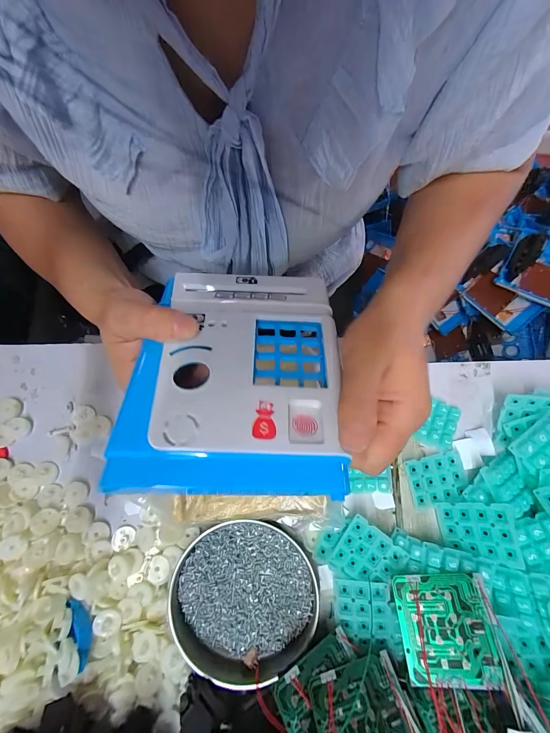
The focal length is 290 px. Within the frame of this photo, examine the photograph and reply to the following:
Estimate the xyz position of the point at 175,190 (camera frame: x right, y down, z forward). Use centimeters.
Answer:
(-7.5, -13.2, 22.3)

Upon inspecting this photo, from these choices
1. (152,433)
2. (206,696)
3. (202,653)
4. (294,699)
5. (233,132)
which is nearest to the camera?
(152,433)

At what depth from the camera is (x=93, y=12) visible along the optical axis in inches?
5.94

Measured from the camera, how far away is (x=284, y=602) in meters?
0.28

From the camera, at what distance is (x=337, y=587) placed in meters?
0.27

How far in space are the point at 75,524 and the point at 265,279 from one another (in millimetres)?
303

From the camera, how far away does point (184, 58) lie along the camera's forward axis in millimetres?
158

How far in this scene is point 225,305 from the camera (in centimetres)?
21.1

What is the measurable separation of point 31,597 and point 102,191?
1.177 ft

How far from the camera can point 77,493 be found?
302 millimetres

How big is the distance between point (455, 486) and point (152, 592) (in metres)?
0.32

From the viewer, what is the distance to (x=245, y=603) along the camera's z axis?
0.28 m

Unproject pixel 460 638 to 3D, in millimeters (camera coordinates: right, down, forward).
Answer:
(149, 219, 225)

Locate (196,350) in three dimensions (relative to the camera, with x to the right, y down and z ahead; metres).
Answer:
(-0.049, -0.010, 0.183)

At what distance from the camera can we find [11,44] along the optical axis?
159 mm

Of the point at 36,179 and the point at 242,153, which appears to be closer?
the point at 242,153

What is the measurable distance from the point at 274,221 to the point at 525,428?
11.90 inches

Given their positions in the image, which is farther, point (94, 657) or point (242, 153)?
point (94, 657)

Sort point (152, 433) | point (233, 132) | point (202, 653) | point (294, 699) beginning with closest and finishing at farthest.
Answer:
point (152, 433) < point (233, 132) < point (294, 699) < point (202, 653)

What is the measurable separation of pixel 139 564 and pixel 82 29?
39.2 centimetres

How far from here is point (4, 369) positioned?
0.34 metres

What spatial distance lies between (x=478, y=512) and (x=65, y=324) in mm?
1017

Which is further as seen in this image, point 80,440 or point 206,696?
point 80,440
